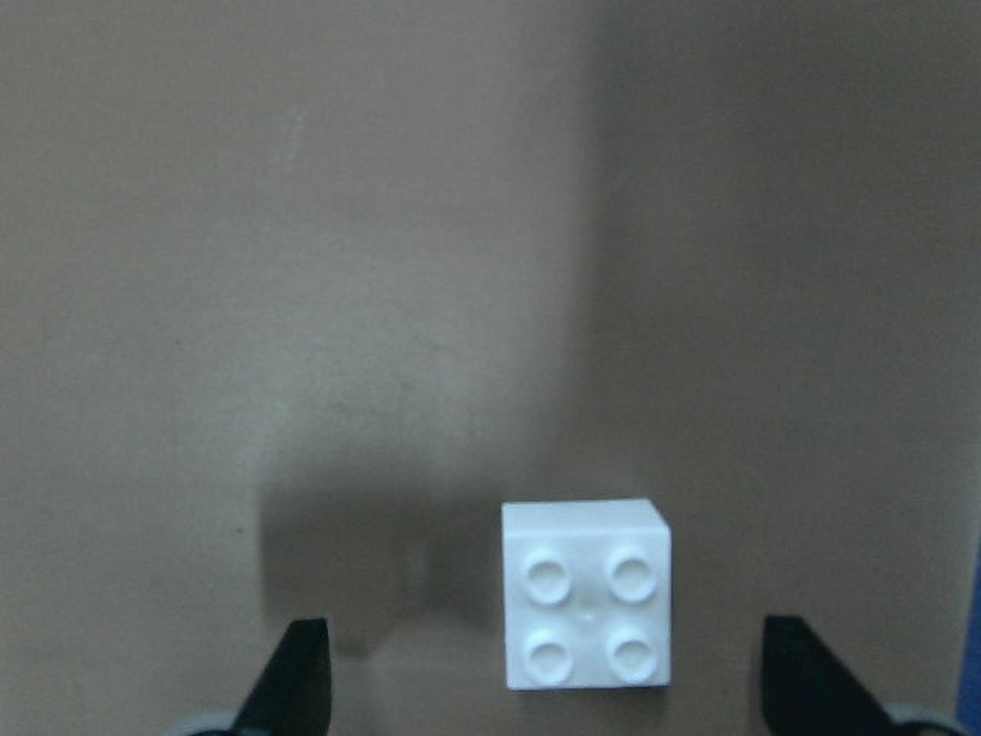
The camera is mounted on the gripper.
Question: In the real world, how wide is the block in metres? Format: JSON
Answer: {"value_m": 0.032}

